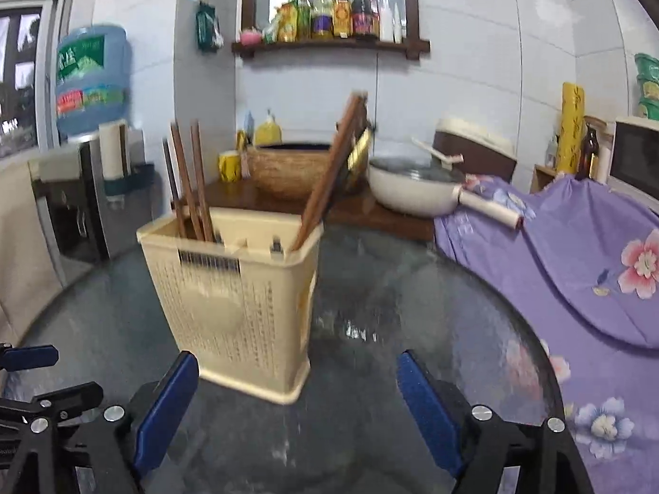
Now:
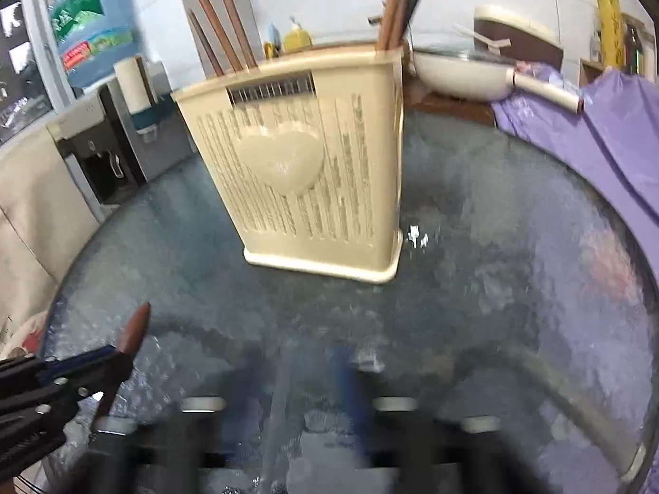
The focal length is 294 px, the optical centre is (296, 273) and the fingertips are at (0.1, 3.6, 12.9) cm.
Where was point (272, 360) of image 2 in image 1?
[196, 449]
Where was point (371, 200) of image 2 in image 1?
[276, 351]
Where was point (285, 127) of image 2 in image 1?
[216, 290]
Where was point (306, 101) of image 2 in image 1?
[233, 277]
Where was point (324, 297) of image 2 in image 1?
[239, 407]
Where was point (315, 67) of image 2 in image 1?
[242, 258]
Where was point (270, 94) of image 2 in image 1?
[208, 264]
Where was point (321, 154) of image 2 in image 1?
[241, 315]
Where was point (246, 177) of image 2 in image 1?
[185, 309]
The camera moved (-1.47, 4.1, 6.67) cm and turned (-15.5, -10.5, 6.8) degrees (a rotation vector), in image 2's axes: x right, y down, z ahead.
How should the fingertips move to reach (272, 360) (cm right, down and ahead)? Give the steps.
Same point in image 1: (196, 449)
Lens distortion: too large to triangulate
Depth by eye: about 19.0 cm
Right of the camera: about -1.6 cm
Down from the camera: about 5.9 cm
From the fingertips = (right, down, depth) - fingertips = (-1.6, 5.9, 19.0) - (0.1, 3.6, 12.9) = (-1.7, 2.3, 6.1) cm
Between the fingers? no
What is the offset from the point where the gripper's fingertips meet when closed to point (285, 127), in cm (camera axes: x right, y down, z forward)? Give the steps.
Same point in image 1: (216, 290)
Lens distortion: too large to triangulate
Depth by eye: about 15.0 cm
Right of the camera: about -0.6 cm
Down from the camera: about -8.2 cm
From the fingertips = (right, down, depth) - fingertips = (-0.6, -8.2, 15.0) - (0.1, 3.6, 12.9) = (-0.7, -11.8, 2.1) cm
Between the fingers? no
